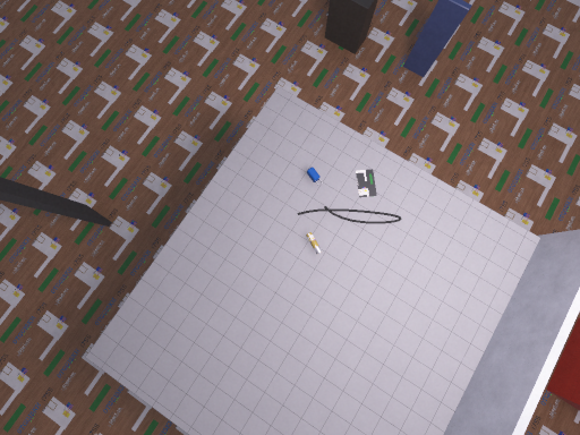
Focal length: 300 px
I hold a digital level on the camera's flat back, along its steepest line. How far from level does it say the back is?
10°

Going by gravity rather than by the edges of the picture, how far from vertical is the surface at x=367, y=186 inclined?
90°

